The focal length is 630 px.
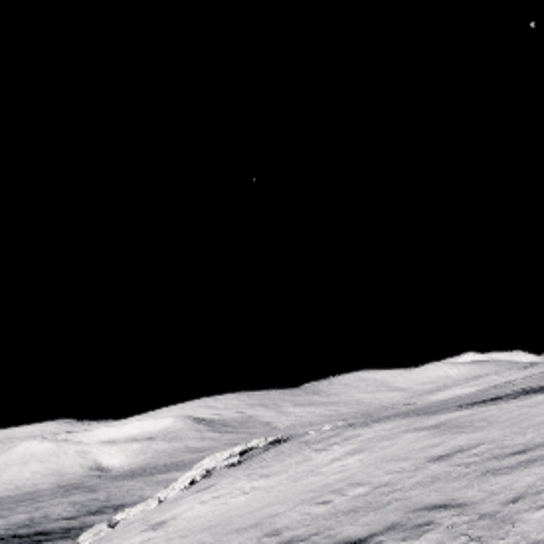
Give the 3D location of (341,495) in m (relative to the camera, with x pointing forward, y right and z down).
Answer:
(12.69, 1.42, 4.74)

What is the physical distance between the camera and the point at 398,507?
10.4 meters

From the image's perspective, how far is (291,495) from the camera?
1446 centimetres

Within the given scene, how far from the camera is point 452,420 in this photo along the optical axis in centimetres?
1568

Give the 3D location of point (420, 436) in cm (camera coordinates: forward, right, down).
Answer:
(1494, 366, 412)

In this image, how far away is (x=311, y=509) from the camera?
41.2 ft

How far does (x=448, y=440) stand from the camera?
538 inches

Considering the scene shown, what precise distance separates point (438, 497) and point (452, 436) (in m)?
4.07

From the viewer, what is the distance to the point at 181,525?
16543mm

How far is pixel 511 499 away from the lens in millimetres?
8628

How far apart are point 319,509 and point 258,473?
629 cm

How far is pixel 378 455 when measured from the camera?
1475 cm

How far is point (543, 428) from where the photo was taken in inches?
477

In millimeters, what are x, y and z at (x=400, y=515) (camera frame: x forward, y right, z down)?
(9867, 2108, 4096)
